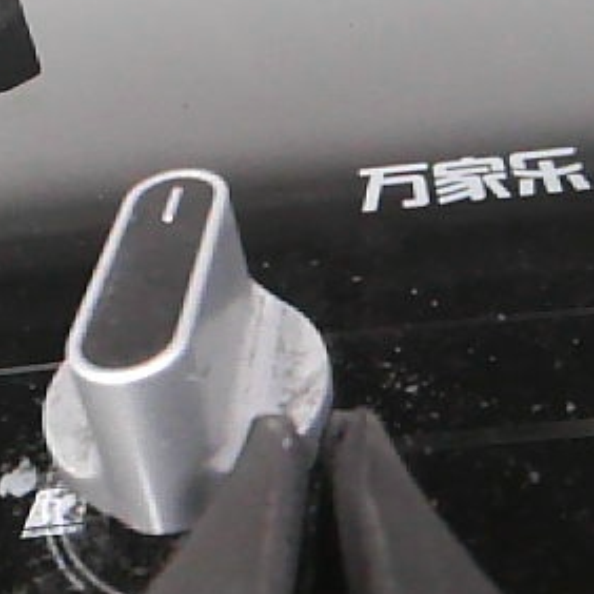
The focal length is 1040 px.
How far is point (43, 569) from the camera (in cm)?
15.4
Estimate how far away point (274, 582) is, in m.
0.071
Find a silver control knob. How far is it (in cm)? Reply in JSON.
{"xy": [180, 342], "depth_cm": 13.0}
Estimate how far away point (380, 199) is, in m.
0.219
